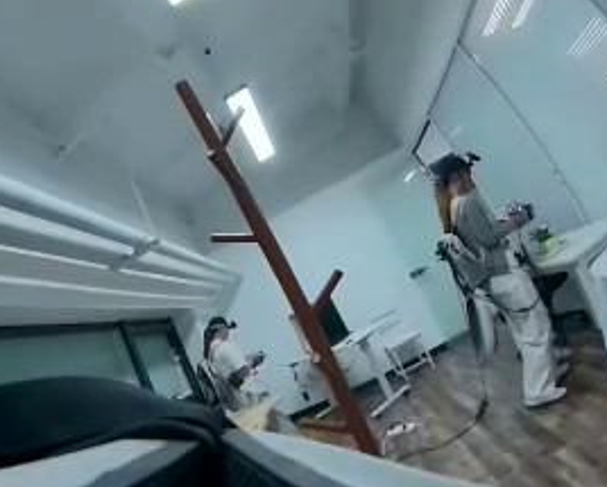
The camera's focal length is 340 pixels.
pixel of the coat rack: [272, 261]
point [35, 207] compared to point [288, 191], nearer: Point [35, 207].
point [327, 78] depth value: 4.3 m.
